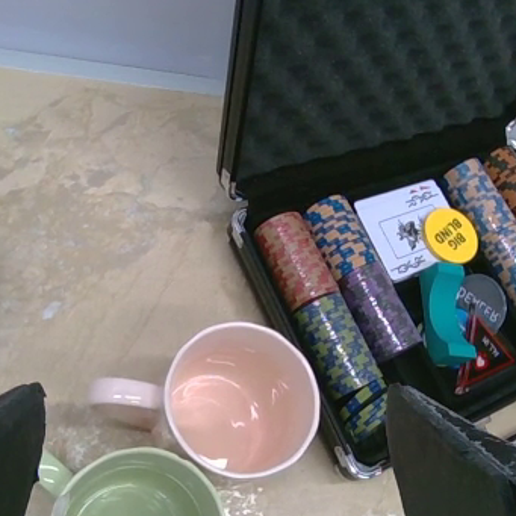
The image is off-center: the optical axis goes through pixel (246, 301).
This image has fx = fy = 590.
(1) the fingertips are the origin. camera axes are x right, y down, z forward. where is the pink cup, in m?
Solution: 0.003, 0.044, 0.255
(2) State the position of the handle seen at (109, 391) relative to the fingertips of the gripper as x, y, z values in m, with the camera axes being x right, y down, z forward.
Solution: -0.064, 0.023, 0.165
